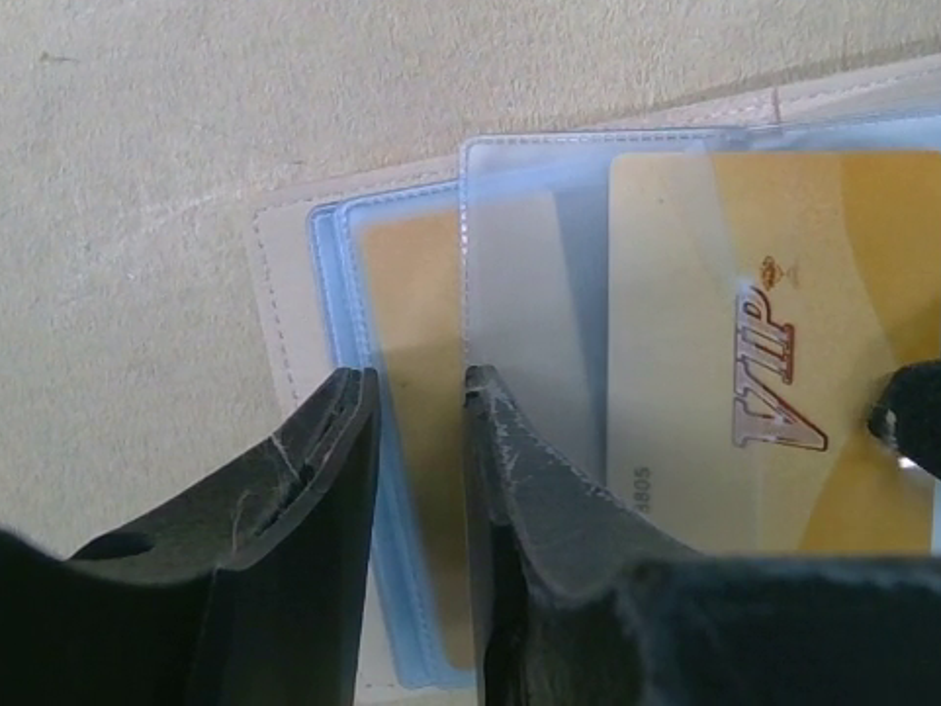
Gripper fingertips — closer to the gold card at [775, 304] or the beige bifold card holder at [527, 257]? The beige bifold card holder
